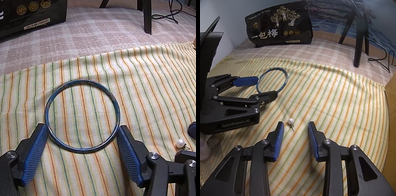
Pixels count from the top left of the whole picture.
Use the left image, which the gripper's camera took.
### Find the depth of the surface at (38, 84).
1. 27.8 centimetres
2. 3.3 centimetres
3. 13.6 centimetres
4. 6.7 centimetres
3.

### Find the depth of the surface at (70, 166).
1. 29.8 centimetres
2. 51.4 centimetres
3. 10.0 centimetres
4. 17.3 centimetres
3.

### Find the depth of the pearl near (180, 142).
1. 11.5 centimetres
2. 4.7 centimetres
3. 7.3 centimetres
1.

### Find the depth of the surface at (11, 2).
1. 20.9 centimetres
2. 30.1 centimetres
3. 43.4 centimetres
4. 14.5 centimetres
4.

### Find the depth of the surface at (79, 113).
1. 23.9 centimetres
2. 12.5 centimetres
2.

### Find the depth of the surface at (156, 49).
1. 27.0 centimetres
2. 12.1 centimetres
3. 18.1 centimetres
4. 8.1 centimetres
3.

